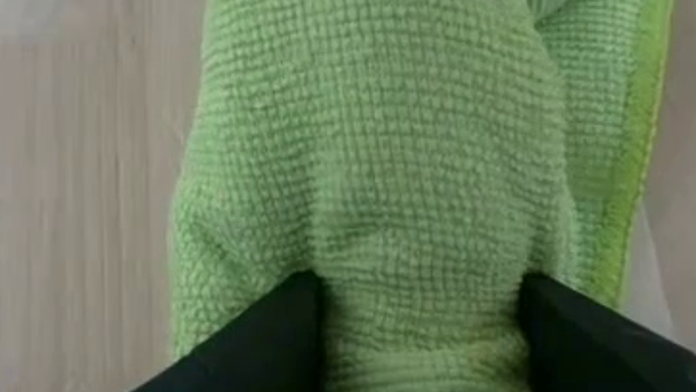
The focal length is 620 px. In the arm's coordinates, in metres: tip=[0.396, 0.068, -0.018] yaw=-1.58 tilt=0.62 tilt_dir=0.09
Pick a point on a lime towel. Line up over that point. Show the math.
Lime towel: pixel (393, 189)
Going straight down, the gripper lands at: (433, 313)
Offset right in the picture ≈ -0.006 m
Offset up in the picture ≈ 0.018 m
Picture right, in the arm's axes = (cos(yaw), sin(yaw)) = (cos(-1.58), sin(-1.58)) = (-0.009, -1.000)
Picture up, in the arm's axes = (-sin(yaw), cos(yaw)) = (1.000, -0.009)
Move = offset right × picture right + offset up × picture up = -0.006 × (-0.009, -1.000) + 0.018 × (1.000, -0.009) = (0.018, 0.006) m
New position = tip + move = (0.396, 0.068) + (0.018, 0.006) = (0.414, 0.074) m
Distance to move = √(0.018² + 0.006²) = 0.019 m
Already lined up (within 0.02 m)? 0.019 < 0.02, so yes
